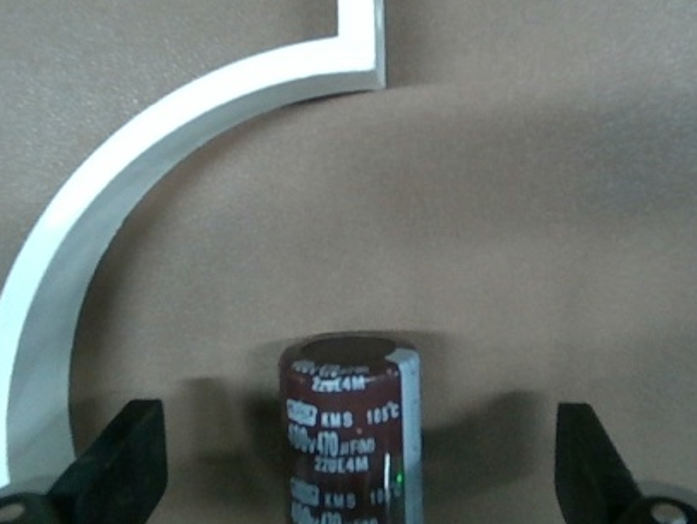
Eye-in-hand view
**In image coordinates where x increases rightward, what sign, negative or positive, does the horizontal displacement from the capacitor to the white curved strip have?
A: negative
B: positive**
A

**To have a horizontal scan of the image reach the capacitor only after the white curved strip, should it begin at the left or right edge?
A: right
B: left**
B

